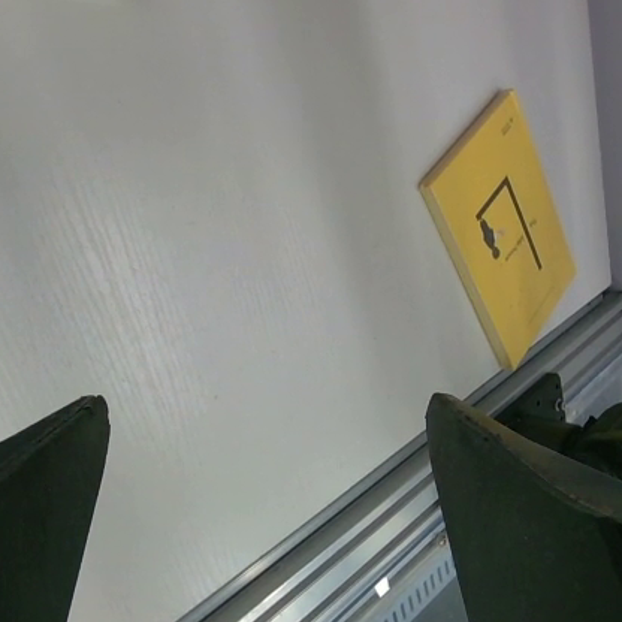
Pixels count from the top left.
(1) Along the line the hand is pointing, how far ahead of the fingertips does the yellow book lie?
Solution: 34.6 centimeters
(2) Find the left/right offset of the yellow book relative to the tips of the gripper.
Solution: 19.6 centimeters right
